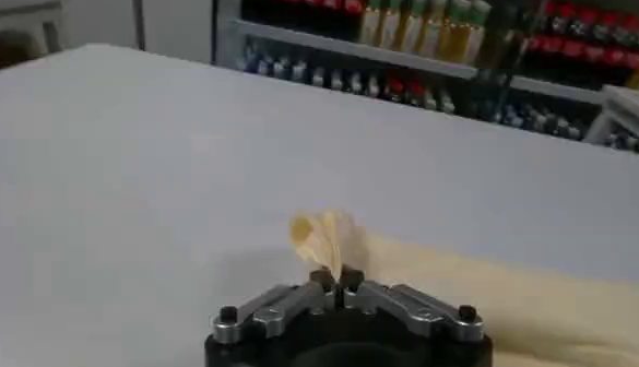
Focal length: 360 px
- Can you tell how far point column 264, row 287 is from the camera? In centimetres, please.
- 24.4 cm
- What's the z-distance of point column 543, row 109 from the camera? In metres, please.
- 1.454 m
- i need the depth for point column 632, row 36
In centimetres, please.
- 121.6 cm
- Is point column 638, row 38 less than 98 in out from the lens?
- yes
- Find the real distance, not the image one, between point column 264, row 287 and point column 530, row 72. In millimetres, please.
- 1378 mm
